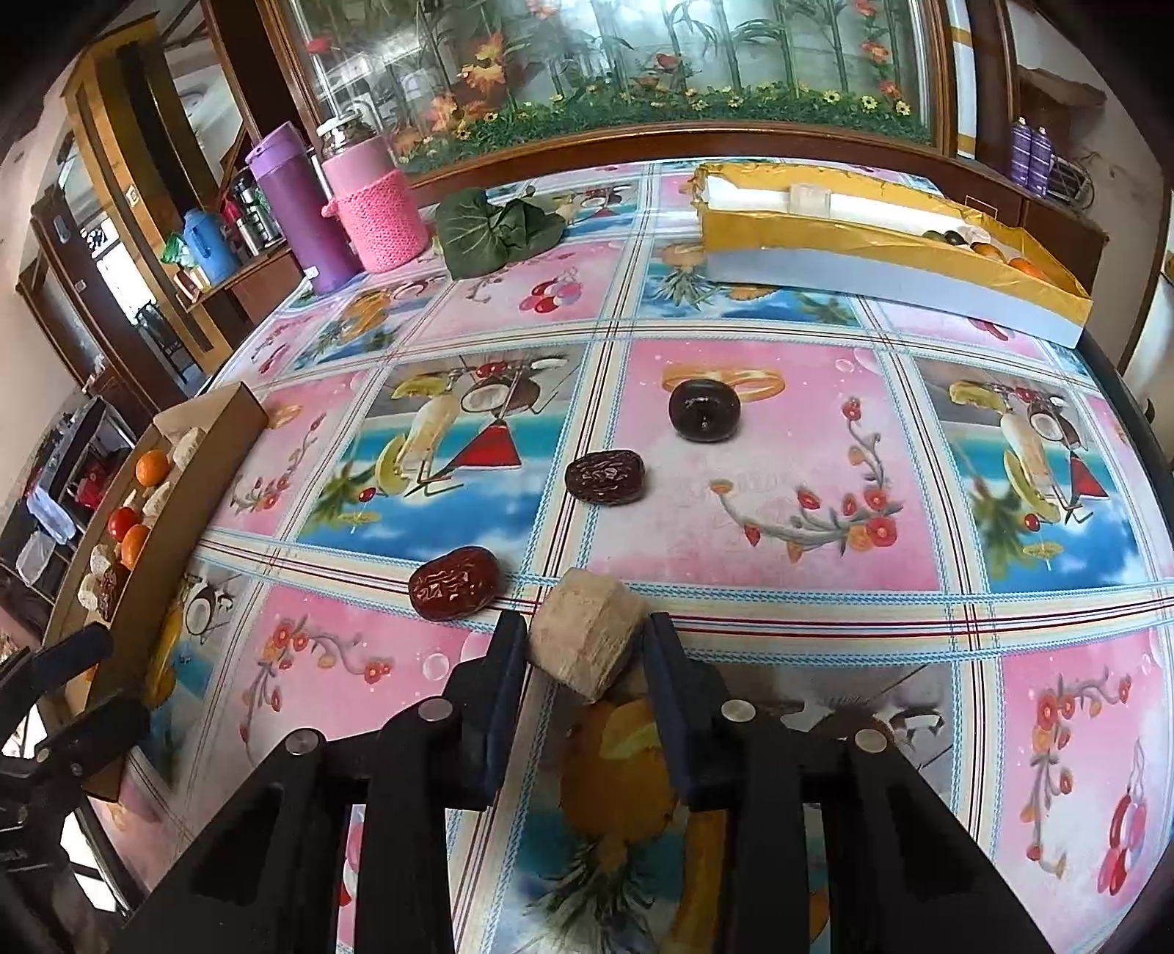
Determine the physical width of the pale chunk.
Approx. 1.0 in.
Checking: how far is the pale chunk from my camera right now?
Approx. 4.3 in.
